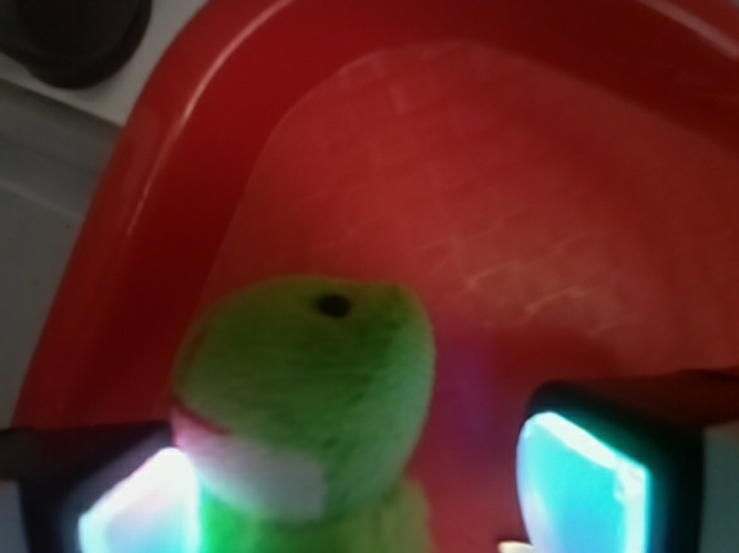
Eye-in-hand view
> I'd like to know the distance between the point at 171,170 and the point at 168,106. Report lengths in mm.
12mm
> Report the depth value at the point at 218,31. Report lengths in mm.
76mm
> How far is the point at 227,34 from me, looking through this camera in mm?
76mm
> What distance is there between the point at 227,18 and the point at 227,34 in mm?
3mm
